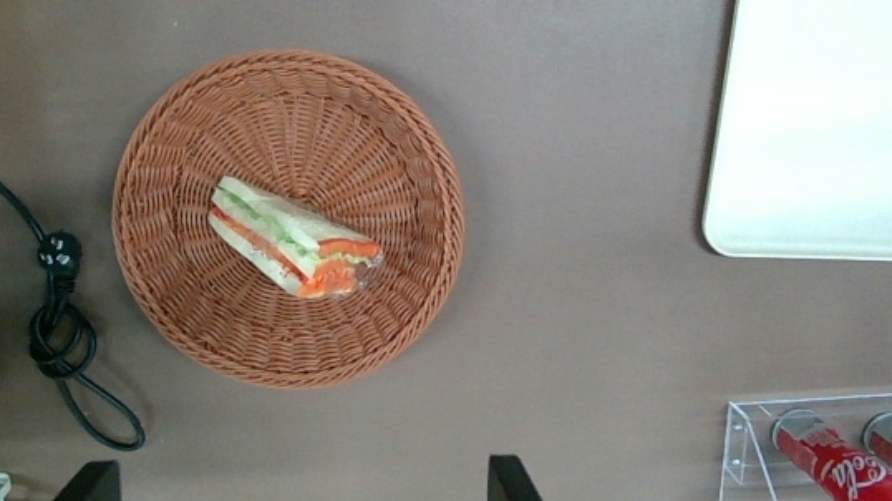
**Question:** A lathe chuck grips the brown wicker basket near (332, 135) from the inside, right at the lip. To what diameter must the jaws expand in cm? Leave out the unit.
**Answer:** 27

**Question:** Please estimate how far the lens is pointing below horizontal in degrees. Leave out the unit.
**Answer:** 72

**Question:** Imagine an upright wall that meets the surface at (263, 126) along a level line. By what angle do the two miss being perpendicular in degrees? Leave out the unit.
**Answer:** 3

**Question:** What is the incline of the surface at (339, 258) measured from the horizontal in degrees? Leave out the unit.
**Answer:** 64

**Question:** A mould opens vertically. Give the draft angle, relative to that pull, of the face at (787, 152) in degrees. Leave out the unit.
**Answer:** 90

